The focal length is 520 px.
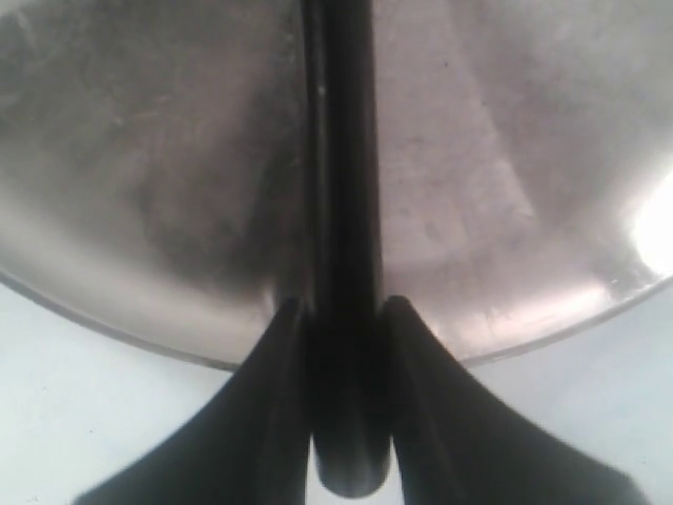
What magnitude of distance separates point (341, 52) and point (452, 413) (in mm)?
72

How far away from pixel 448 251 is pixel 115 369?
98 millimetres

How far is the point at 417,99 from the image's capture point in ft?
0.409

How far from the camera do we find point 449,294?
0.142 metres

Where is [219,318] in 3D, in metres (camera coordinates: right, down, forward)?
(-0.031, 0.023, 0.137)

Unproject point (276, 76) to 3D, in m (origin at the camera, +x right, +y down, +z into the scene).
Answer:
(-0.013, -0.035, 0.119)

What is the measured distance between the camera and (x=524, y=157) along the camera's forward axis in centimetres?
13.1

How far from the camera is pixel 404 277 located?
0.459ft

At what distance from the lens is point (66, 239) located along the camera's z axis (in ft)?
0.416

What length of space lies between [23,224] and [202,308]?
46 mm

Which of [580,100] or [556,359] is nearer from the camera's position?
[580,100]

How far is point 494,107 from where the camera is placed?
4.99 inches

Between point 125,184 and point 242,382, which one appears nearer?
point 242,382

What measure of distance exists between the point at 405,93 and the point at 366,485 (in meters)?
0.090

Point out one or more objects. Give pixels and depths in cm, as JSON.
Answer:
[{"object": "black knife handle", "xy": [342, 409], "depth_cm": 11.2}]

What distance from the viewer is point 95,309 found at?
13.1 centimetres

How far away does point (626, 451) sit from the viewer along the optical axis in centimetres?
17.0

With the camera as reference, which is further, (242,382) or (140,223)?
(140,223)
